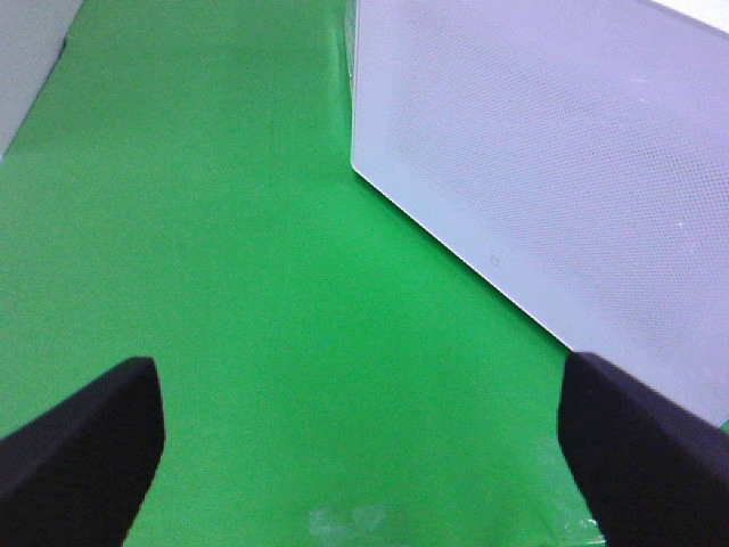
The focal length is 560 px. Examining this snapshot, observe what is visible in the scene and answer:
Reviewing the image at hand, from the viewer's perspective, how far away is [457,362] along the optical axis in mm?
412

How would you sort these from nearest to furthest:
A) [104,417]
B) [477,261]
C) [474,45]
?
[104,417] → [474,45] → [477,261]

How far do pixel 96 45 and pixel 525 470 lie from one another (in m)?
0.645

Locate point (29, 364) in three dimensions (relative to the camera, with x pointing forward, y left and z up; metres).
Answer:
(0.401, 0.235, -0.081)

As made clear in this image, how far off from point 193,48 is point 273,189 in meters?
0.265

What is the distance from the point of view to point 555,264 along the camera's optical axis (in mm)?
384

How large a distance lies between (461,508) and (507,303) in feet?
0.532

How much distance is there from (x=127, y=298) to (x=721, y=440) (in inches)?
16.84

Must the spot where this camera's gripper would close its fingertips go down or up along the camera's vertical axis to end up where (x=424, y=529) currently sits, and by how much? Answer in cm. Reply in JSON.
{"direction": "down", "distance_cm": 13.6}

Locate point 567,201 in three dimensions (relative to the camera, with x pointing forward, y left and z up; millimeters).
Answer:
(349, -127, 29)

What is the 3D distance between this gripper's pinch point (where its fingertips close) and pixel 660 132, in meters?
0.236

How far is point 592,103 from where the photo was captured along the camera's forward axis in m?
0.303

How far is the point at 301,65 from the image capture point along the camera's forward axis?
0.656 meters

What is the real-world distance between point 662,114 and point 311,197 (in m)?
0.310

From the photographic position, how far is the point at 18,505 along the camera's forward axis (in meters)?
0.072

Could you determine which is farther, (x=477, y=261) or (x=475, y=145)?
(x=477, y=261)

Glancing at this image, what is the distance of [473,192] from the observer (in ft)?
1.359

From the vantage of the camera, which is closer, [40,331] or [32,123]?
[40,331]

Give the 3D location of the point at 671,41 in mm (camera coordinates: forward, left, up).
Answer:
(256, -139, 93)

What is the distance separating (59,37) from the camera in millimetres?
661

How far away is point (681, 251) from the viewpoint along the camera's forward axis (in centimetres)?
30.3

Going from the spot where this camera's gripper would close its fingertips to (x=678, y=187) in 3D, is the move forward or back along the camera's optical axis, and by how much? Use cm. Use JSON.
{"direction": "forward", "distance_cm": 16.7}

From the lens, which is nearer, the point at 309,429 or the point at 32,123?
the point at 309,429

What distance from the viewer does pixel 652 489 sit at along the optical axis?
0.293ft

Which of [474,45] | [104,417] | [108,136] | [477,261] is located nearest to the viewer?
[104,417]

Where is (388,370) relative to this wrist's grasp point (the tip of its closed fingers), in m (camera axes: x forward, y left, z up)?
(0.285, -0.019, -0.057)

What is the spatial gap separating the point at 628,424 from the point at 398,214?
417mm
